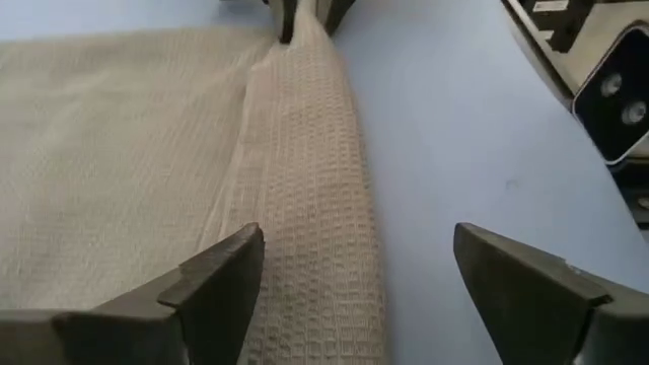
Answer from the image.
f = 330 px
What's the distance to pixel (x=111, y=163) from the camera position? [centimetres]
Depth: 16.3 centimeters.
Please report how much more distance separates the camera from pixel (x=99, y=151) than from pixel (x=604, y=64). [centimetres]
Pixel (x=99, y=151) is 3.5 centimeters farther back.
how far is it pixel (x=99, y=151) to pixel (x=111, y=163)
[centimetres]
About 1.3 centimeters, straight-line.
